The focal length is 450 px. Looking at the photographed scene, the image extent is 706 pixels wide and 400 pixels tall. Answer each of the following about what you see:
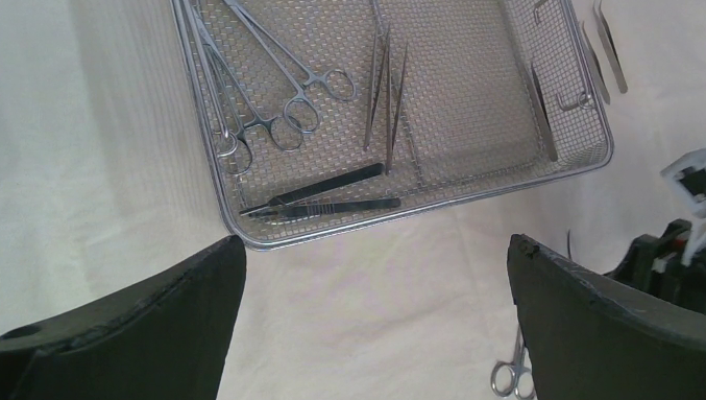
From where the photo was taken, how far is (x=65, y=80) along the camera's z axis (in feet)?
1.053

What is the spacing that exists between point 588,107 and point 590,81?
2.3 cm

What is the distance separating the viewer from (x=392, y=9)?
0.420m

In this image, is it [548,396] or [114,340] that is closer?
[114,340]

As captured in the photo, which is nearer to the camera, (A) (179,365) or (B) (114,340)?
(B) (114,340)

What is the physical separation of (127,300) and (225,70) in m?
0.292

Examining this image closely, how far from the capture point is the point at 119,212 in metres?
0.319

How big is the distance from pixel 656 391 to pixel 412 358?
0.320 m

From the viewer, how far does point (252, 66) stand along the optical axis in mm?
366

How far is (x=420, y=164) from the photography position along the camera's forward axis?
403mm

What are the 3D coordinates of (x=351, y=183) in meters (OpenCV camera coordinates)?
(0.000, -0.014, 0.376)

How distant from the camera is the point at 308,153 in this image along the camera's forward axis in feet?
1.213

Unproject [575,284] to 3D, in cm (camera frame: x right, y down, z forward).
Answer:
(4.9, 1.9, 9.6)

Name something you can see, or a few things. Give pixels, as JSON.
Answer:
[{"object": "tray", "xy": [458, 196]}]

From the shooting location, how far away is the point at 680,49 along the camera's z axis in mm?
557

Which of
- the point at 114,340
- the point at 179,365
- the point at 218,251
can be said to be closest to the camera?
the point at 114,340

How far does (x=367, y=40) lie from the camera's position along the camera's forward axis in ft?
1.331

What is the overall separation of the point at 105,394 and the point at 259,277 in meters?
0.268
